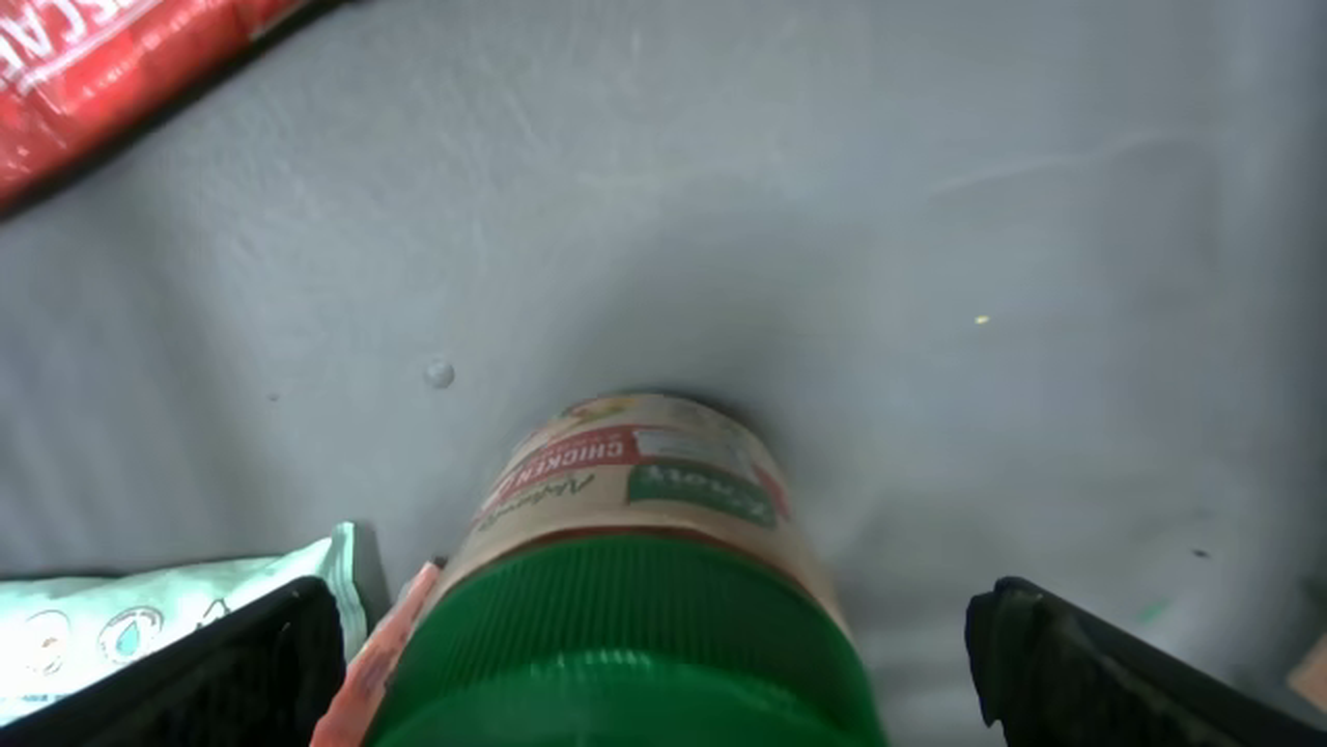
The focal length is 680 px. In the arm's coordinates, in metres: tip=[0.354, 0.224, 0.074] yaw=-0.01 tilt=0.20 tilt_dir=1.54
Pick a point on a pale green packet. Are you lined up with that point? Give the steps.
Pale green packet: at (86, 625)
Spot straight below the gripper: (660, 465)
Gap right in the picture ≈ -0.117 m
Gap up in the picture ≈ -0.028 m
Picture right, in the arm's axes = (cos(yaw), sin(yaw)) = (cos(-0.01), sin(-0.01)) = (1.000, -0.010)
Picture up, in the arm's axes = (-sin(yaw), cos(yaw)) = (0.010, 1.000)
Move = gap right * picture right + gap up * picture up = -0.117 * (1.000, -0.010) + (-0.028) * (0.010, 1.000) = (-0.117, -0.027) m
Target = tip + move = (0.354, 0.224) + (-0.117, -0.027) = (0.237, 0.197) m
Distance to move = sqrt((-0.117)^2 + (-0.027)^2) = 0.120 m
Lined up (within 0.02 m)? 0.120 >= 0.02, so no
